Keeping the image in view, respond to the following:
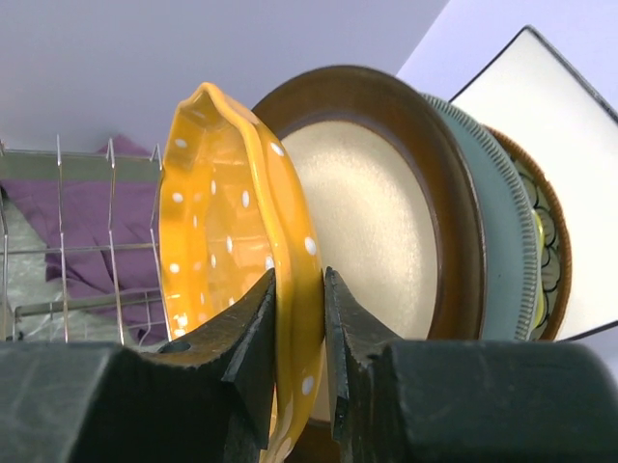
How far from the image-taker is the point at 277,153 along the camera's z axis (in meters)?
0.145

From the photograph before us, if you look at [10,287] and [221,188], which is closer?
[221,188]

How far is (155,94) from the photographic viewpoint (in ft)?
1.908

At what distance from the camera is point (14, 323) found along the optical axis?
0.463 meters

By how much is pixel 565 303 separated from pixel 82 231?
1.978 feet

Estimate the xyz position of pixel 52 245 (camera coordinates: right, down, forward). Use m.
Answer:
(-0.382, 0.023, 0.543)

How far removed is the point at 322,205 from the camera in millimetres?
229

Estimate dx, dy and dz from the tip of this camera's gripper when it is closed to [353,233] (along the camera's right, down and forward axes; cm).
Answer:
(2.6, -1.6, 6.0)

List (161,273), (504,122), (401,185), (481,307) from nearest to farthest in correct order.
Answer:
(481,307), (401,185), (161,273), (504,122)

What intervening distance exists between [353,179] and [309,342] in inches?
4.27

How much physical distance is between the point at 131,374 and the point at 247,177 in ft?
0.584

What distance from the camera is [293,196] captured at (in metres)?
0.140

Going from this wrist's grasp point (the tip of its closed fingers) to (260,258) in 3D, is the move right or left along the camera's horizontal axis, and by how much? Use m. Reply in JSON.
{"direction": "left", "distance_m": 0.025}

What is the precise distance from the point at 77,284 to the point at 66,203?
0.128m

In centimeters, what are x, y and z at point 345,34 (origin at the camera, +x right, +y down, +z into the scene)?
(4.2, -28.4, 54.7)

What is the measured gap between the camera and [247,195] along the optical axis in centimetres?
21.0

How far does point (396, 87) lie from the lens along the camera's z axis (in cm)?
17.4

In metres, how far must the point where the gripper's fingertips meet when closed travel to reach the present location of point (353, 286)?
0.062

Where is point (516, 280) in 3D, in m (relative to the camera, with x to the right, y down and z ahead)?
(0.090, 0.023, 0.169)

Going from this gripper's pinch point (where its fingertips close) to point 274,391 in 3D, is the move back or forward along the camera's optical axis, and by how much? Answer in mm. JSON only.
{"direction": "back", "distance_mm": 32}

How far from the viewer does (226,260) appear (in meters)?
0.236

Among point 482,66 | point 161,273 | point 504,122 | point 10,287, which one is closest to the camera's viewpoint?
point 161,273

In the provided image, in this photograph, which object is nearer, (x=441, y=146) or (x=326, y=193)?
(x=441, y=146)

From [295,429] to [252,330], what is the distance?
0.220ft

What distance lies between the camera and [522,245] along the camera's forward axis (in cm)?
16.9

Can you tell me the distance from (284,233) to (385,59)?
0.544m

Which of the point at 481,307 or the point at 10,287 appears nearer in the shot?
the point at 481,307
